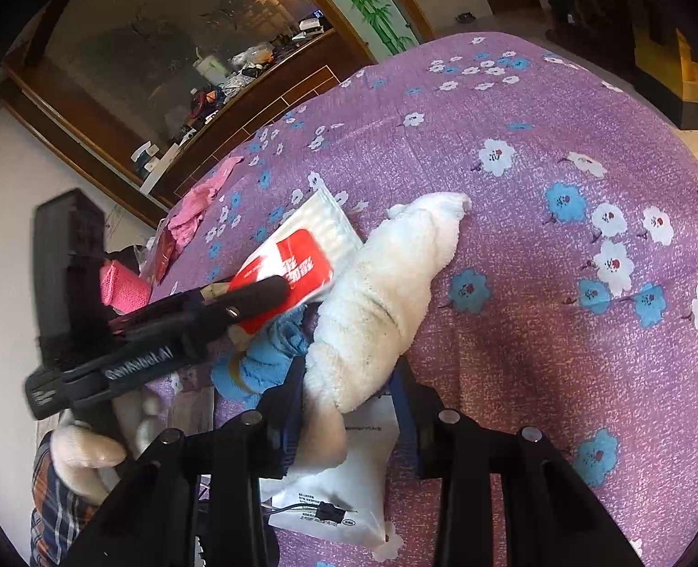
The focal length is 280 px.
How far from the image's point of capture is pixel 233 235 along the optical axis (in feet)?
1.020

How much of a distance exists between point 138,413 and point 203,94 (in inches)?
48.94

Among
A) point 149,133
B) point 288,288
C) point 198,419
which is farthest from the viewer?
point 149,133

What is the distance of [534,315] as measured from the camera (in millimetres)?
101

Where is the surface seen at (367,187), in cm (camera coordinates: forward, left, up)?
(20.6, -1.4, 7.4)

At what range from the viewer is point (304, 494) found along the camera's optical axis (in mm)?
101

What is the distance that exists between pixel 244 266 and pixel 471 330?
6.03 inches

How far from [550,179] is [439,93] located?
0.620 ft

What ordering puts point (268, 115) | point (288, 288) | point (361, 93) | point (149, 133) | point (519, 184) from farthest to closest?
point (149, 133), point (268, 115), point (361, 93), point (288, 288), point (519, 184)

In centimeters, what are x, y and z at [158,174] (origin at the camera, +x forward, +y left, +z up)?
(105.3, 92.2, 53.4)

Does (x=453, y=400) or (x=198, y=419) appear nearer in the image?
(x=453, y=400)

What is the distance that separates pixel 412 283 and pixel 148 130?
1.637 m

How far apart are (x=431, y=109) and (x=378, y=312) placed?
0.222m

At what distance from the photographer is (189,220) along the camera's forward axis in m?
0.415

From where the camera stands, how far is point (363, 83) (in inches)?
13.38

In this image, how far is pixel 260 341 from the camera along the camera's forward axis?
0.504 ft

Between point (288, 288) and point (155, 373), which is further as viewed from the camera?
point (288, 288)

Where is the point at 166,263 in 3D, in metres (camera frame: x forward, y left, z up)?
(0.406, 0.314, 0.036)

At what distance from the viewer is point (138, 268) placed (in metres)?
1.168

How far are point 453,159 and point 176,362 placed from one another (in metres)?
0.187

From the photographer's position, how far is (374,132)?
243 mm

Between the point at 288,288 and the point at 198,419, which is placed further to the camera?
the point at 198,419

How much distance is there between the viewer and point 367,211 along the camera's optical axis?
19.1 cm
